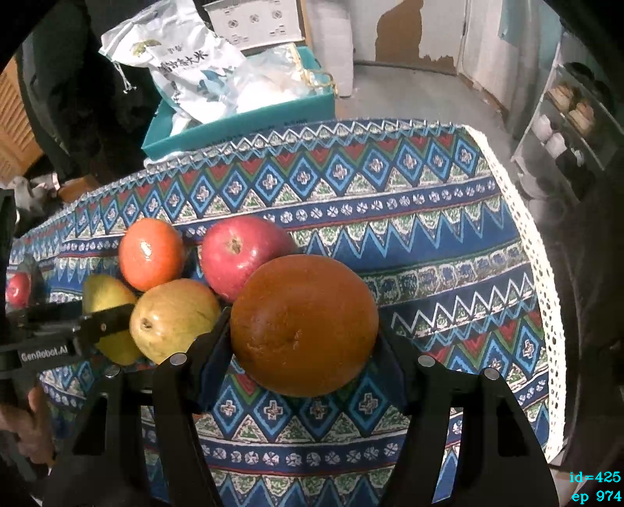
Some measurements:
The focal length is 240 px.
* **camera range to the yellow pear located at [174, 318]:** 0.122 meters
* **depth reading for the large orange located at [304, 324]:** 0.081 meters
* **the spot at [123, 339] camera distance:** 0.144 meters
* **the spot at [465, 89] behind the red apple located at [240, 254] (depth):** 0.778 meters
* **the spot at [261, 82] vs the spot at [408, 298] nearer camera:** The spot at [408, 298]
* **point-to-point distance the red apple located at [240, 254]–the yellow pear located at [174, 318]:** 0.059 meters
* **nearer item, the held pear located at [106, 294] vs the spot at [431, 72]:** The held pear located at [106, 294]
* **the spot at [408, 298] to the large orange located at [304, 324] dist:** 0.125 meters
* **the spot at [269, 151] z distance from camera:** 0.238 meters
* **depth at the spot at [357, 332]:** 0.083 meters
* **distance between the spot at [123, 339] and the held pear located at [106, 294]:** 0.038 meters
